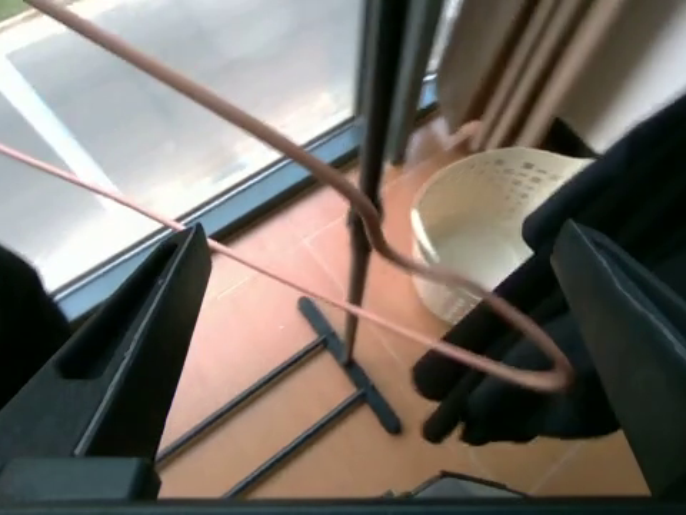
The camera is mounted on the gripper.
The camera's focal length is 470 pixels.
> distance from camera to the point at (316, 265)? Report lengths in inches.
50.1 inches.
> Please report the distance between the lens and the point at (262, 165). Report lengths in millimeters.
1309 millimeters.
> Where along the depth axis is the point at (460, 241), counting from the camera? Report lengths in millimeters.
1294 millimeters.
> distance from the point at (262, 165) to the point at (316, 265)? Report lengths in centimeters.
32.0 centimeters.
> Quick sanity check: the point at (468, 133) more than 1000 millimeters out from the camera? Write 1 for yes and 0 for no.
1
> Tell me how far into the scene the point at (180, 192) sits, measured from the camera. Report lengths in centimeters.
115.6 centimeters.
